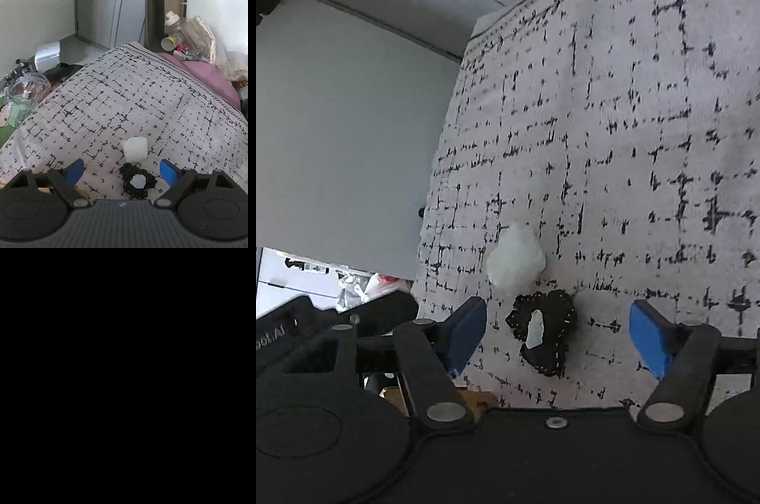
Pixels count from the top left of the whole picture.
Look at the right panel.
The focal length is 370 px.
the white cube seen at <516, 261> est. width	4 centimetres
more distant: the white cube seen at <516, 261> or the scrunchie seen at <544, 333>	the white cube
